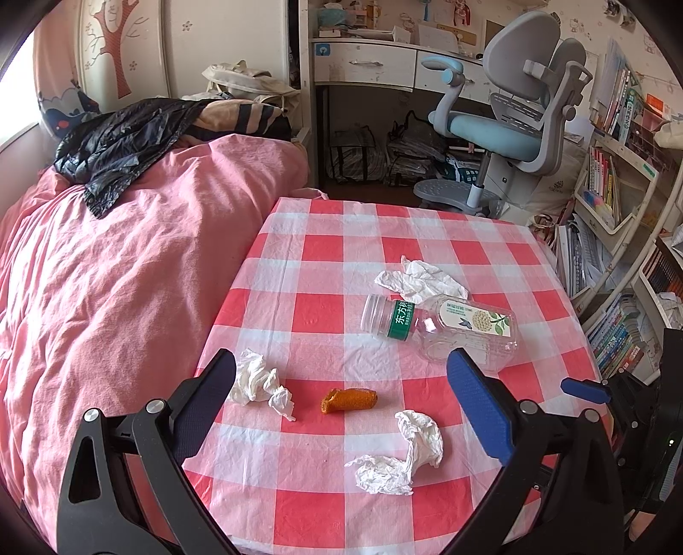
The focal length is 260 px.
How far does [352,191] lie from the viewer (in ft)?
4.463

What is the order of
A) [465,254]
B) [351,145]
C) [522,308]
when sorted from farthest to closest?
[351,145]
[465,254]
[522,308]

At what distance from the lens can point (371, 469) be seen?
17.6cm

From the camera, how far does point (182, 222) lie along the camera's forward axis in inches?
13.15

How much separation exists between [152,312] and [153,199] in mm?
262

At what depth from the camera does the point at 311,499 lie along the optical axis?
158 mm

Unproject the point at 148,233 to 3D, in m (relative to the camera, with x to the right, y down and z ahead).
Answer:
(-0.276, -0.064, 0.303)

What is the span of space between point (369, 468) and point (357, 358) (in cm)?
11.2

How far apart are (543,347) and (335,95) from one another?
158.5 cm

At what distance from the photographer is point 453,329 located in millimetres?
218

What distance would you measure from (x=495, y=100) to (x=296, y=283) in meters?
0.706

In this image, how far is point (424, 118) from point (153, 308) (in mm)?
1650

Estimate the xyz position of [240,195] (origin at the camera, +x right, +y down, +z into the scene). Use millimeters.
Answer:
(-173, -144, 423)

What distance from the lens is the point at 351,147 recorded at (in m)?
1.258

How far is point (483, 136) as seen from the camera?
0.575 meters

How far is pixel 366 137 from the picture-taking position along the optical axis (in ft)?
4.340

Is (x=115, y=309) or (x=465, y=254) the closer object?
(x=115, y=309)

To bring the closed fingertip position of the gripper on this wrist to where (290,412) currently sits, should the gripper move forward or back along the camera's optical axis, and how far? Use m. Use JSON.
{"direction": "forward", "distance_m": 0.078}

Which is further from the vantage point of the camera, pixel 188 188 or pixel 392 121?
pixel 392 121

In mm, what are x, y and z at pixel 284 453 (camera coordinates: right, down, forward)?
(-47, 151, 187)

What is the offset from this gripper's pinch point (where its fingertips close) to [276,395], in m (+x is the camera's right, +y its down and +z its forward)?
(-0.055, 0.067, 0.078)

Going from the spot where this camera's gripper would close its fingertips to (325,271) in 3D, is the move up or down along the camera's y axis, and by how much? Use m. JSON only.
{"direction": "up", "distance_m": 0.043}

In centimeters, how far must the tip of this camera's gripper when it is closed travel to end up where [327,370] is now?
13.0

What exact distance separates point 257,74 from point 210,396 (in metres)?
0.961

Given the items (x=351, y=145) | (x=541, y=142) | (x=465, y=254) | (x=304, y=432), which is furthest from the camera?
(x=351, y=145)

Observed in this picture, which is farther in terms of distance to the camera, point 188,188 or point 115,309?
point 188,188

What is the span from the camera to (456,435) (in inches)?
7.74
